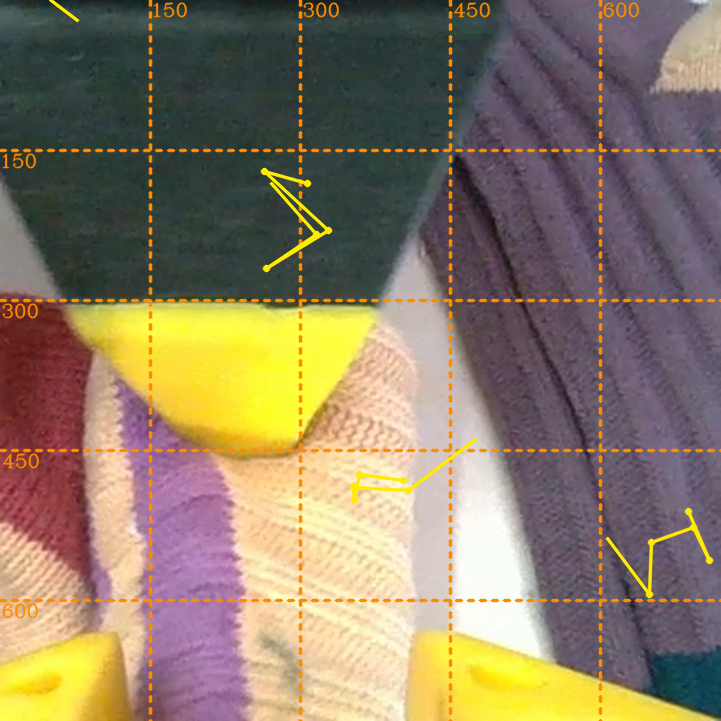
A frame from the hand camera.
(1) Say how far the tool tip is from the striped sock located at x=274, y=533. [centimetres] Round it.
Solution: 2
